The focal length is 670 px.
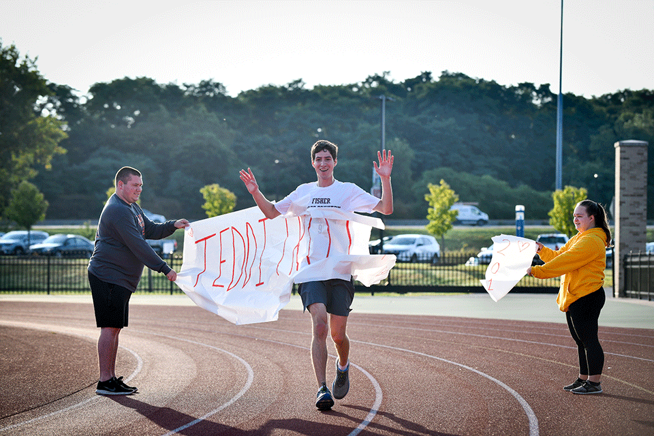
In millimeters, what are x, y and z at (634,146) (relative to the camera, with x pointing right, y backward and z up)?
(9188, -19922, 2147)

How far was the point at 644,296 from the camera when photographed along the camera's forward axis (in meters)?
18.6

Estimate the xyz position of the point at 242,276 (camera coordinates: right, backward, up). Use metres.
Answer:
(-0.92, -7.26, -0.63)

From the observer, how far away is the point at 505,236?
25.9 feet

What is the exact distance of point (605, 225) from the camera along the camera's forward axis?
7074 mm

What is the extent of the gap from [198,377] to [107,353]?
55.4 inches

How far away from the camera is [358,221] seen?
22.0ft

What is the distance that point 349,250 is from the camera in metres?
6.59

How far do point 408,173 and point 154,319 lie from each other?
64.0m

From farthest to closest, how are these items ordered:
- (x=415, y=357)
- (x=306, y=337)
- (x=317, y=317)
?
(x=306, y=337)
(x=415, y=357)
(x=317, y=317)

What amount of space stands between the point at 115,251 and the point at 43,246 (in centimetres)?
3616

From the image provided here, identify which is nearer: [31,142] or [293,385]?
[293,385]

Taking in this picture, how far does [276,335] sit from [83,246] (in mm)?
30686

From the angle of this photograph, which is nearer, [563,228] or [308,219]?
[308,219]

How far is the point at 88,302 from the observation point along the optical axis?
19.0m

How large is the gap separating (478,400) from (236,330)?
6.90 meters

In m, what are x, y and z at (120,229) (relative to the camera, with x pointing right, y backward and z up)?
(-2.10, -6.76, -0.11)

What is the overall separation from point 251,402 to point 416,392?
177 centimetres

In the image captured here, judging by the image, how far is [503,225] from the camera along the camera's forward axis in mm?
62438

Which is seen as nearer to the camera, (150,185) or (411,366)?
(411,366)

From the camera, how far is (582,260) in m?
6.75

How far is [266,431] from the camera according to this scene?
17.9 feet

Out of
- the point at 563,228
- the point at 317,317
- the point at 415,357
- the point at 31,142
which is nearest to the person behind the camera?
the point at 317,317
